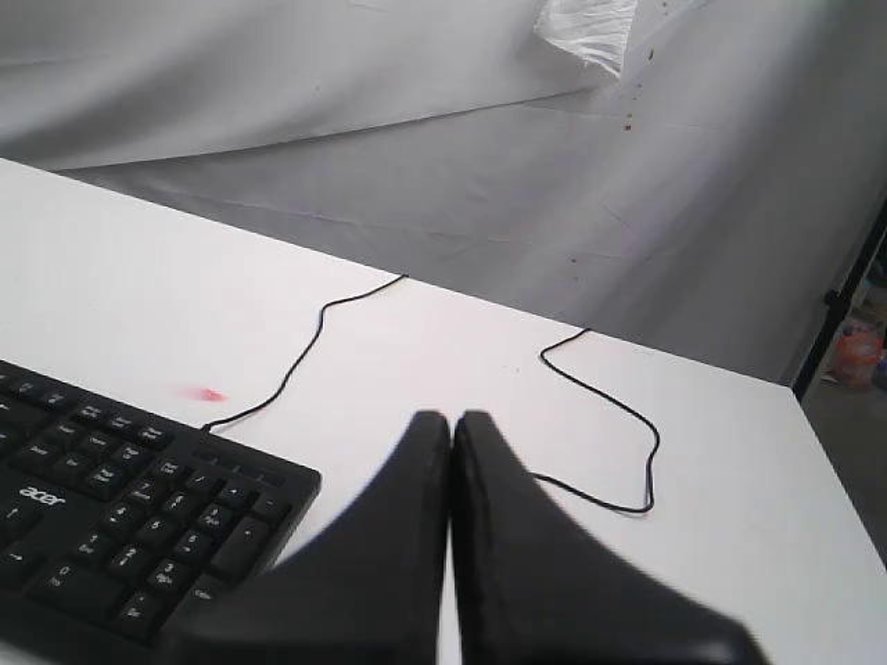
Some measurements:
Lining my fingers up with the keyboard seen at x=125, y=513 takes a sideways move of 15.2 cm left.
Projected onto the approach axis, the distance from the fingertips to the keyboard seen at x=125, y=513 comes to 17.7 cm.
